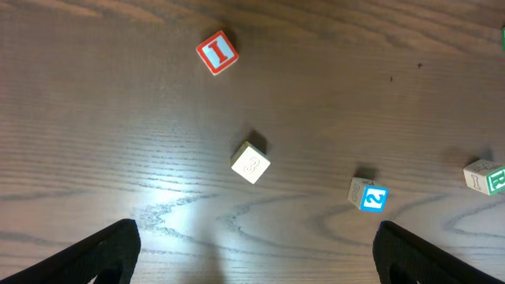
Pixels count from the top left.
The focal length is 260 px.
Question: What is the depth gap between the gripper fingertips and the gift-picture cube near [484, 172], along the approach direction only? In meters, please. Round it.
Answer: Looks like 0.19 m.

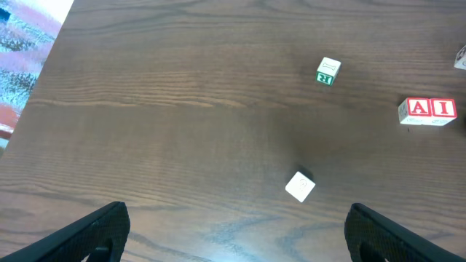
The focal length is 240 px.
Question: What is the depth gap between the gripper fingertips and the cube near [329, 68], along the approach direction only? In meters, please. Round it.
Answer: Looks like 0.32 m.

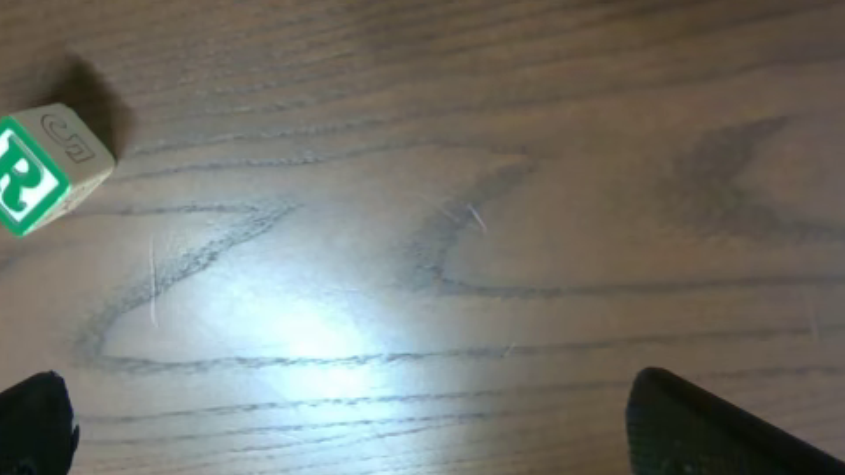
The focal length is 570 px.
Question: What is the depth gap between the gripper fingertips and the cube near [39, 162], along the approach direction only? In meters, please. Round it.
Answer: Looks like 0.09 m.

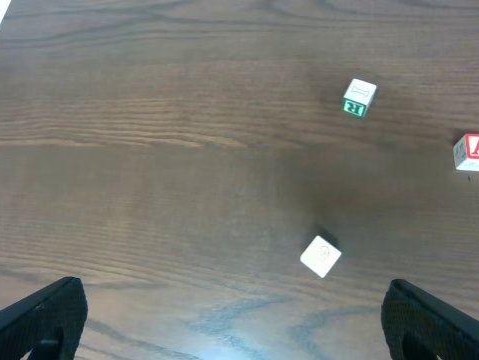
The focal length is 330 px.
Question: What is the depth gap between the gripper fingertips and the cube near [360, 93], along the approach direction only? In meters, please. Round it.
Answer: Looks like 0.32 m.

